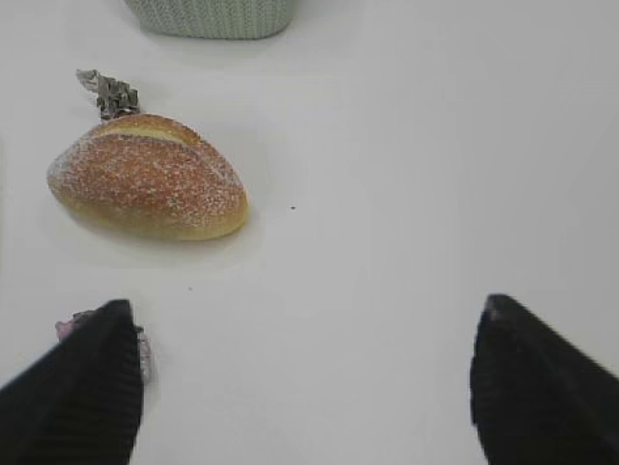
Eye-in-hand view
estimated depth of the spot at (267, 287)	372 mm.
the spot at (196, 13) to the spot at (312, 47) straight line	89 mm.
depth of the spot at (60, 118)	440 mm.
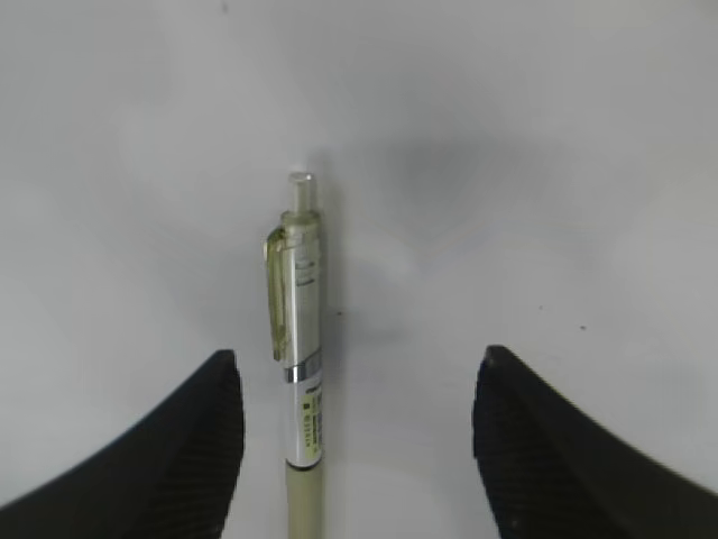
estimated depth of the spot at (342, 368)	175 mm.
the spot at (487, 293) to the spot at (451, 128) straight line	51 mm.
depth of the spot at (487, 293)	166 mm.
